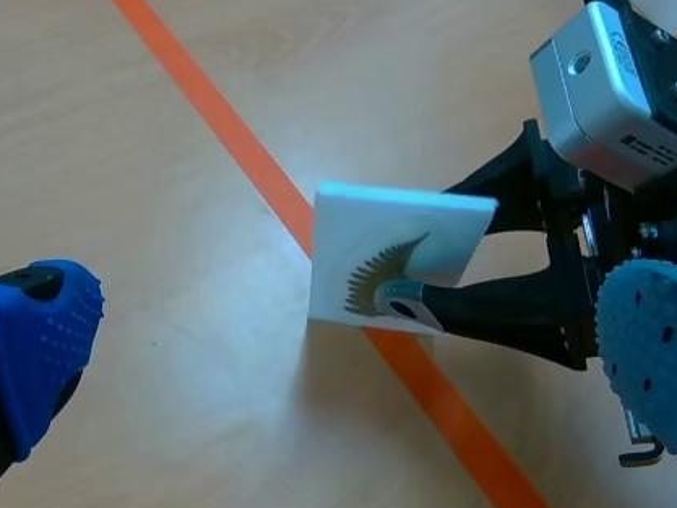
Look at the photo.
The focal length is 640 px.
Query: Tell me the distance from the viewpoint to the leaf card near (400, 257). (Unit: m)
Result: 0.255 m.
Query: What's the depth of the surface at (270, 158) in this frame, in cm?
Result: 35.3 cm.
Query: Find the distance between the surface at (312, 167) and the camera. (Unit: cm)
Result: 35.3 cm.
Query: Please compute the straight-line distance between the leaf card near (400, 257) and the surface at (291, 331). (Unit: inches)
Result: 2.9 in.
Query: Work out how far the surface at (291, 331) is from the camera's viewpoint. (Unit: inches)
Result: 11.8 in.
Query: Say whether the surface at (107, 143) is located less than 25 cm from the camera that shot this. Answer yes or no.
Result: No.
